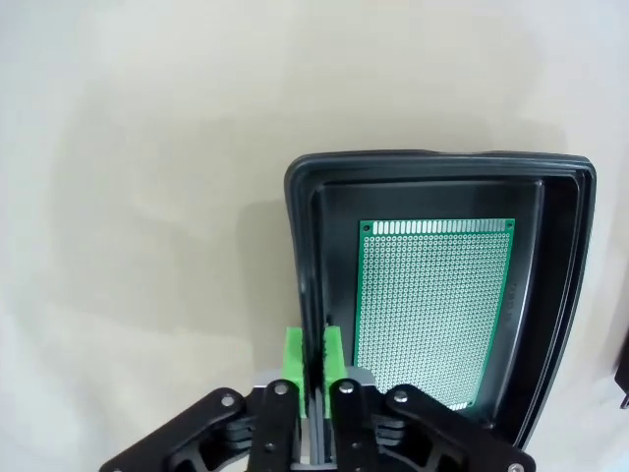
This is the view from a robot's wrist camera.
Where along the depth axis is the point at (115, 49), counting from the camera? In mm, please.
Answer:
118 millimeters
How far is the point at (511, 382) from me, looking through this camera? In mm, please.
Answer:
176 millimeters
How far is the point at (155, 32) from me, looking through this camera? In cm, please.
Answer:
11.9 centimeters
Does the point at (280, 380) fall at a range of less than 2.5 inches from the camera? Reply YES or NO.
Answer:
NO
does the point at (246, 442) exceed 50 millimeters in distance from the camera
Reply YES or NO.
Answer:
YES
